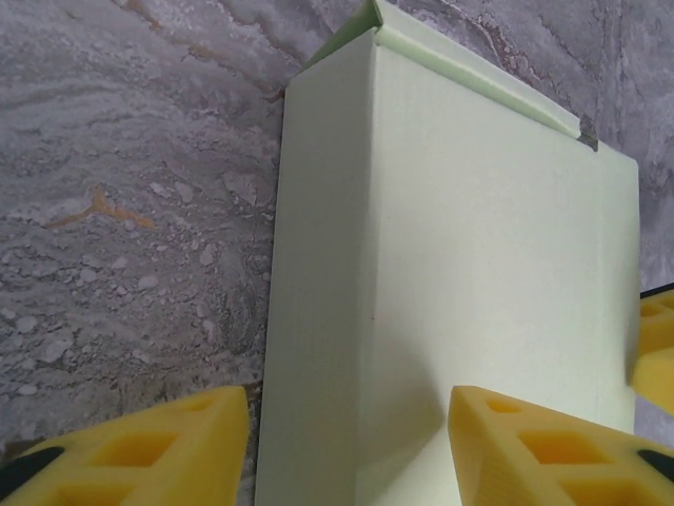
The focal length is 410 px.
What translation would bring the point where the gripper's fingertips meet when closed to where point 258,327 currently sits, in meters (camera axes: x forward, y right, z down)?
(0.023, -0.025, -0.014)

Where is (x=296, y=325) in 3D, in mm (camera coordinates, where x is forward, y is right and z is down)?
(103, -11, 18)

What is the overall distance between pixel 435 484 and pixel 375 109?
8.6cm

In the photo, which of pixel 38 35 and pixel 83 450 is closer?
pixel 83 450

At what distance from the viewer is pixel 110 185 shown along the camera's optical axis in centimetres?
9.4

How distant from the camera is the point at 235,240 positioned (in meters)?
0.112

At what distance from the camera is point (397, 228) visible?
9.1 cm

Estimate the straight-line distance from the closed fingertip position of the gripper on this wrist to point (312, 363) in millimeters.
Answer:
13

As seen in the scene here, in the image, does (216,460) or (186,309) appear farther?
(186,309)

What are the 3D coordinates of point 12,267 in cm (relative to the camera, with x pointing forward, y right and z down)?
(8.3, -6.7, 0.3)

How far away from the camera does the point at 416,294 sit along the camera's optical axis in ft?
0.308

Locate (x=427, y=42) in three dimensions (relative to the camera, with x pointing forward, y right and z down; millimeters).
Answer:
(96, 20, -49)

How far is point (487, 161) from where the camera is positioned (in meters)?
0.110

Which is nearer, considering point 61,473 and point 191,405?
point 61,473

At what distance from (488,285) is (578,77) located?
0.202 m

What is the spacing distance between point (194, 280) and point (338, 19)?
97 millimetres

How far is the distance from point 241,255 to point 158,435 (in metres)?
0.053

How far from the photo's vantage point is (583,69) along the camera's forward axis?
248 millimetres

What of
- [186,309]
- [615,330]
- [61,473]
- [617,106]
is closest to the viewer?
[61,473]

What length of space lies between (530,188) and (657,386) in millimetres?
94

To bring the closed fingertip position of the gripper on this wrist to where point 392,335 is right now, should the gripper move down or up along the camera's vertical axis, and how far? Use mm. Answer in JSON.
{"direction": "up", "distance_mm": 17}

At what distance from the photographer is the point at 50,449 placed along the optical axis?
6.3cm

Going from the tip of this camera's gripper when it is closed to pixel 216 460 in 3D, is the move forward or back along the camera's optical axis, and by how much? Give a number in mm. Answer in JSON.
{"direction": "back", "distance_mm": 20}

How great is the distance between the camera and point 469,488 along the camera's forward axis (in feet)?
0.262

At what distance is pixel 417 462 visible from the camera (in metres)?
0.091

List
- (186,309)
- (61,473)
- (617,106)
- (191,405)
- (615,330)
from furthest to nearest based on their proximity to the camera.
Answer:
(617,106) > (615,330) > (186,309) > (191,405) > (61,473)

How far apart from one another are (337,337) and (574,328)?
0.089m
